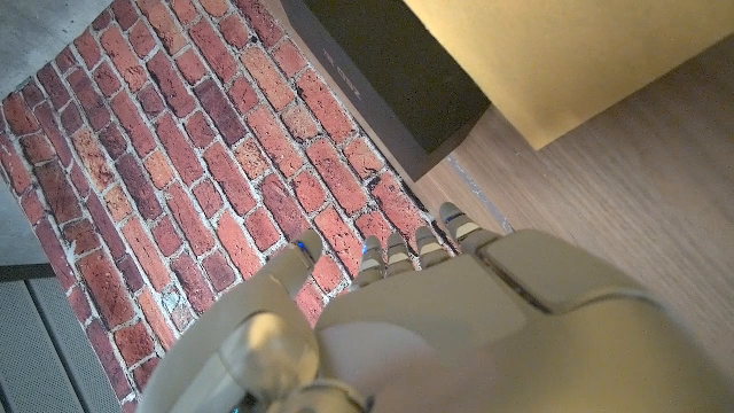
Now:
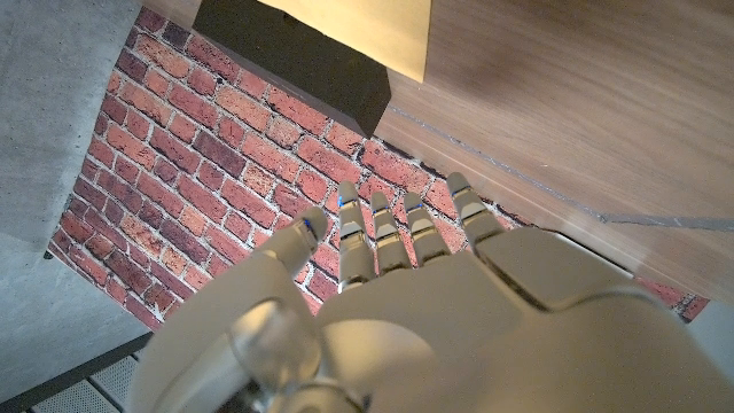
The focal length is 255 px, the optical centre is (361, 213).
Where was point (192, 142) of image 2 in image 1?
[194, 85]
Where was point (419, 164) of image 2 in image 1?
[430, 221]
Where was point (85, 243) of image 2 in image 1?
[21, 137]
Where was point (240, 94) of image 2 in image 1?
[270, 63]
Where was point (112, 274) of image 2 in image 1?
[37, 186]
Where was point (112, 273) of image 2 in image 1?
[38, 185]
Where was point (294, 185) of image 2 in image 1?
[289, 181]
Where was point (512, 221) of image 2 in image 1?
hidden
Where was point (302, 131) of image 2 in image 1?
[321, 130]
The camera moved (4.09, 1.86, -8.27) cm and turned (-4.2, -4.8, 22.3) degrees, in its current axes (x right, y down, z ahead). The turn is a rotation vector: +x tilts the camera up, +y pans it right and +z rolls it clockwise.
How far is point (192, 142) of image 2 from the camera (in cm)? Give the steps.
In image 1: (194, 85)
Lens distortion: small, but non-square pixels can throw off triangulation
Estimated depth ~ 73.9 cm
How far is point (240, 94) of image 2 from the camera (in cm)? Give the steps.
In image 1: (270, 63)
Lens distortion: small, but non-square pixels can throw off triangulation
Estimated depth ~ 69.8 cm
